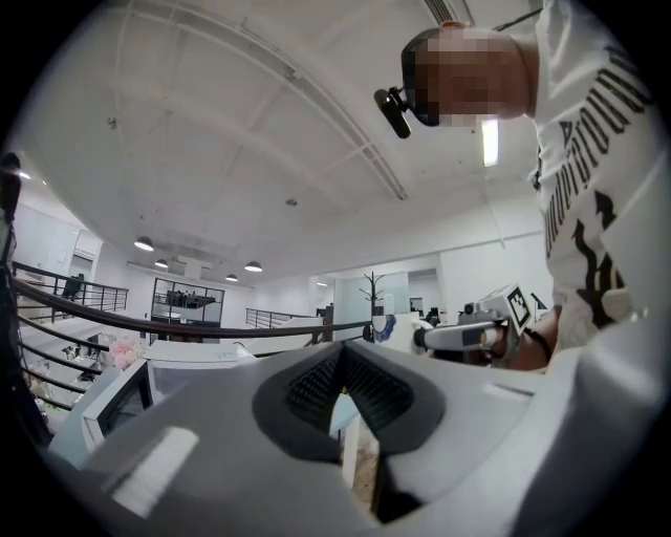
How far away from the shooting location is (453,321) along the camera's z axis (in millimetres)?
2114

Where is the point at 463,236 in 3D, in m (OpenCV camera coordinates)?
(2.044, -0.445, 2.153)

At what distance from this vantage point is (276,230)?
481.3 cm

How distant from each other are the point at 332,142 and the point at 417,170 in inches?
59.57

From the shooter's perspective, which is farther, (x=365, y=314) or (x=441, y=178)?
(x=365, y=314)

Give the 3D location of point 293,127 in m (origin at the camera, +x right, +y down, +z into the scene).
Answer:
(-0.659, -1.996, 1.835)

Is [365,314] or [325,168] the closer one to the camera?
[325,168]

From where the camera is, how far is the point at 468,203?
2.153 m

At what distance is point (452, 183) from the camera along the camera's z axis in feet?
7.728

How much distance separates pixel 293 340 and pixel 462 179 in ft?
15.029

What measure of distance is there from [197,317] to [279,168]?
7.409 meters

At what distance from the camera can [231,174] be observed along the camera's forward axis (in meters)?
2.587

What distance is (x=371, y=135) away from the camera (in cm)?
177.5

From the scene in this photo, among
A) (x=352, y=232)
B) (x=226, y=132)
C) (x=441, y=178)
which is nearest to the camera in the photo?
(x=226, y=132)

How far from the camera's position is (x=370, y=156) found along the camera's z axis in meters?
2.175

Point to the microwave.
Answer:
(173,368)

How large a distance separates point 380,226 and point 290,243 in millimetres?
3232

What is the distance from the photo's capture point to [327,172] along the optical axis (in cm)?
272.6
